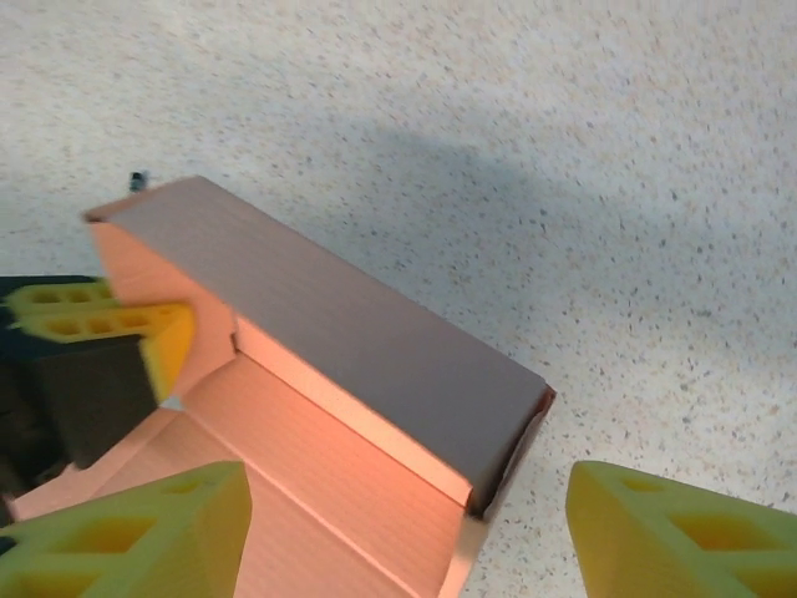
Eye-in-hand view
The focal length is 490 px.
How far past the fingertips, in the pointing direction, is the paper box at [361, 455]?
Along the tool axis, the paper box at [361, 455] sits beyond the tool tip by 10 centimeters.

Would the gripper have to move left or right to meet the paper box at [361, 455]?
The side of the gripper that the paper box at [361, 455] is on is the left.

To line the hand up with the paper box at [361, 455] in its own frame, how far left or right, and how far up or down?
The sideways and vertical offset from the gripper's axis to the paper box at [361, 455] is 2 centimeters to the left and 8 centimeters down.

